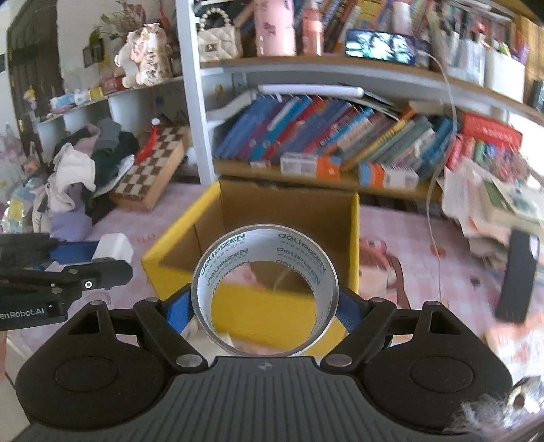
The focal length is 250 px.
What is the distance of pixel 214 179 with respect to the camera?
67.6cm

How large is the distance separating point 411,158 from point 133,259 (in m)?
0.659

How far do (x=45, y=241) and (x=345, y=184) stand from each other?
1.860ft

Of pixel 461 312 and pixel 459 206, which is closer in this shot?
pixel 461 312

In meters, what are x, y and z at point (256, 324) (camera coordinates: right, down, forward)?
(-0.006, 0.106, 0.262)

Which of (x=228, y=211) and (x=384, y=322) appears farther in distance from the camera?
(x=228, y=211)

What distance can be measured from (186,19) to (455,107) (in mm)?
723

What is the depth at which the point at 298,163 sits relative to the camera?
1.929ft

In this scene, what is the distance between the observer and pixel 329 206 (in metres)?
0.382

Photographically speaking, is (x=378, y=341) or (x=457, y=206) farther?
(x=457, y=206)

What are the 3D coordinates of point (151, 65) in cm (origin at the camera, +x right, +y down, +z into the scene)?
(-28.7, -41.4, 51.0)

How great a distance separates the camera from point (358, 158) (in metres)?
0.574

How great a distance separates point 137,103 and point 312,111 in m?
0.683

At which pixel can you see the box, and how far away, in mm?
(180, 238), 335 mm

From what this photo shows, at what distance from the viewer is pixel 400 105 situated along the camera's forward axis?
527mm

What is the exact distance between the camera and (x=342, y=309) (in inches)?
4.36

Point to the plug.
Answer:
[114,245]

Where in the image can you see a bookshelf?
[306,142]

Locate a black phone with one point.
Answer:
(516, 275)

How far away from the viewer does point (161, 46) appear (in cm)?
51.8

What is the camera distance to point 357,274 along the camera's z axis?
0.764 feet
